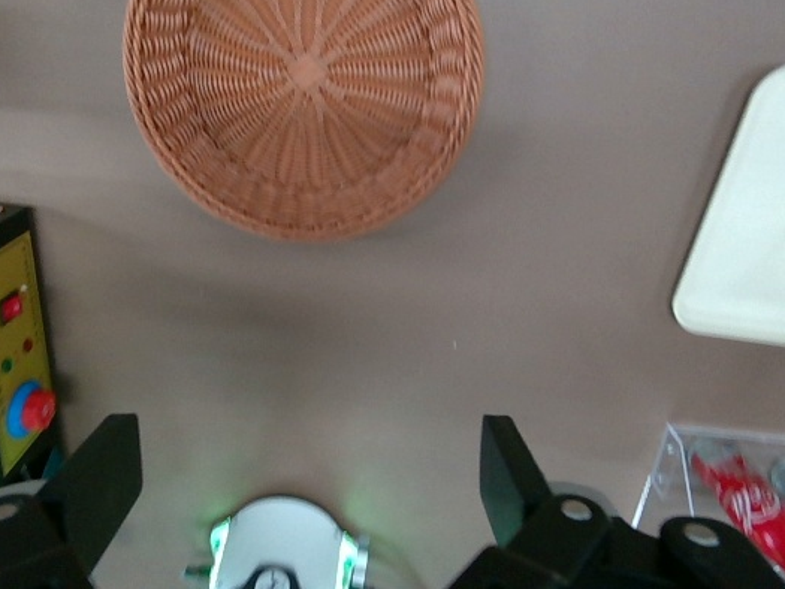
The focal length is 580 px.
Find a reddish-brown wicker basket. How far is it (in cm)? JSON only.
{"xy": [305, 36], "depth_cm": 50.0}
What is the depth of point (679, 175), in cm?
53.8
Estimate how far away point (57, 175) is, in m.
0.57
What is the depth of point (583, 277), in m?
0.58
